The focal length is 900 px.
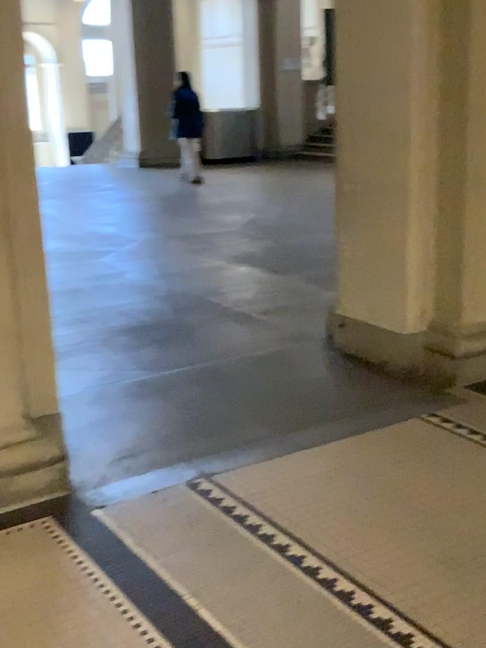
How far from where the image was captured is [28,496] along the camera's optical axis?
10.3 feet

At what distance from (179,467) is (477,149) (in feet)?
6.65

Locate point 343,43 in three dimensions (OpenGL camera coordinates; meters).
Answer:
(0.49, 1.37, -4.35)

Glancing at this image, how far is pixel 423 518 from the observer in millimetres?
2925

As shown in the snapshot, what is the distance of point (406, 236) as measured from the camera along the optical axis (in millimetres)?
4336

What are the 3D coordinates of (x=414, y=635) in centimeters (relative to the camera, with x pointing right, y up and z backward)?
(44, -80, -231)

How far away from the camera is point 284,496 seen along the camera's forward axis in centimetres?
313

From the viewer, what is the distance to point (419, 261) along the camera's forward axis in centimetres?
434

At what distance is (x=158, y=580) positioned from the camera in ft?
8.60

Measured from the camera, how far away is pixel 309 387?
14.1ft

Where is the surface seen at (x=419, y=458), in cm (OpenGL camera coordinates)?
(67, -52, -342)

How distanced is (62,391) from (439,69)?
2328 mm

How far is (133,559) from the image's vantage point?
275 cm

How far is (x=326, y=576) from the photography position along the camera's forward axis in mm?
2598
